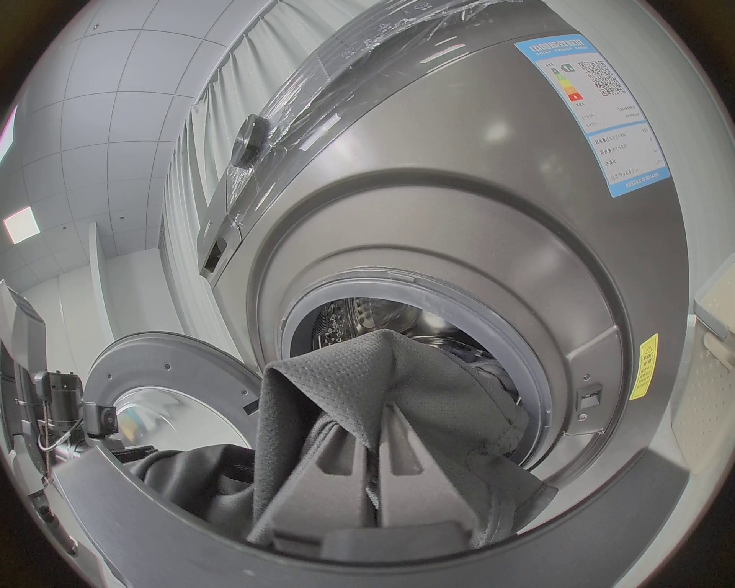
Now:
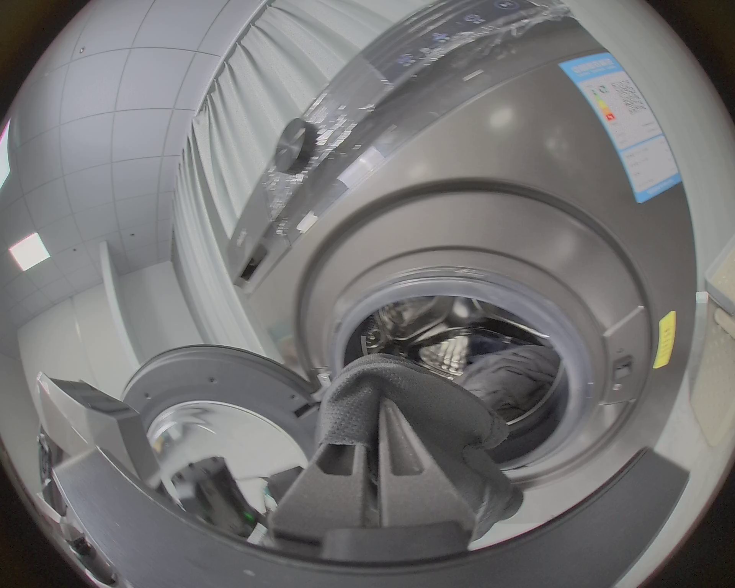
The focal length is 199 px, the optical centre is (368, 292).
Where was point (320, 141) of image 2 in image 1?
[270, 135]
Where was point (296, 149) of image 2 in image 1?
[246, 143]
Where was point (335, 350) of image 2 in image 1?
[281, 348]
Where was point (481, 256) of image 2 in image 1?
[418, 255]
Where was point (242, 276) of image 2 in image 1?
[206, 266]
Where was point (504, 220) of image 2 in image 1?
[444, 213]
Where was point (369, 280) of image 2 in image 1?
[311, 277]
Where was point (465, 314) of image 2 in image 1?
[436, 323]
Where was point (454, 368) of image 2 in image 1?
hidden
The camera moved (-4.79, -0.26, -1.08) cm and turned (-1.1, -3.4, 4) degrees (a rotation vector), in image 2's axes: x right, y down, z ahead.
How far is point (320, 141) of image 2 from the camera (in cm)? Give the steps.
Match in image 1: (270, 135)
Lens distortion: too large to triangulate
Depth by eye ~ 15.8 cm
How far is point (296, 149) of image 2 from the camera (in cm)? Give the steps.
Match in image 1: (246, 143)
Lens distortion: too large to triangulate
Depth by eye ~ 16.0 cm
